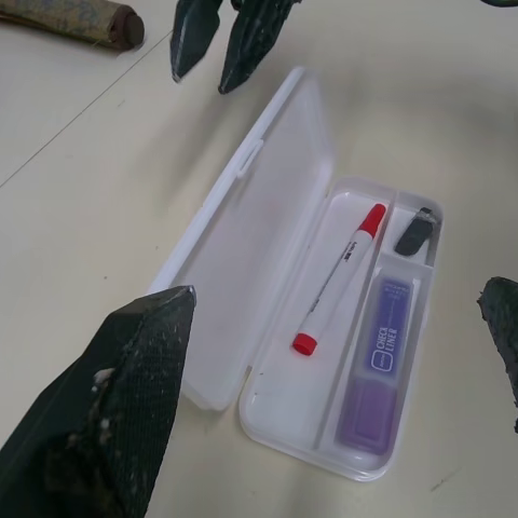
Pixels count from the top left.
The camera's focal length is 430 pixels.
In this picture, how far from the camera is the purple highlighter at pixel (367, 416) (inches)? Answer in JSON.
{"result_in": 8.8}

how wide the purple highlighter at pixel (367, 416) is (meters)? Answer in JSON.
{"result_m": 0.027}

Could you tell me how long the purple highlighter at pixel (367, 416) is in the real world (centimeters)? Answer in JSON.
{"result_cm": 10.5}

